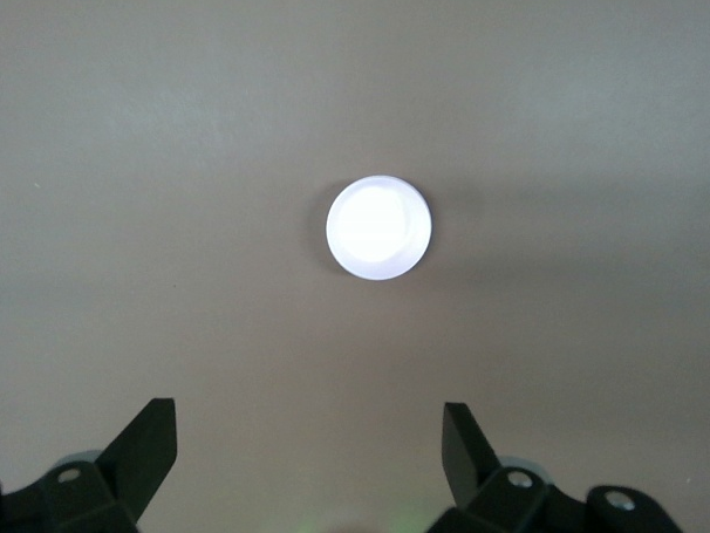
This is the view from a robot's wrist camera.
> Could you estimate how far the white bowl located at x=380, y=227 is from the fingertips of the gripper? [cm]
Approximately 41.4 cm.
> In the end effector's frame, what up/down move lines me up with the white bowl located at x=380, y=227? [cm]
Up: 6.3 cm.
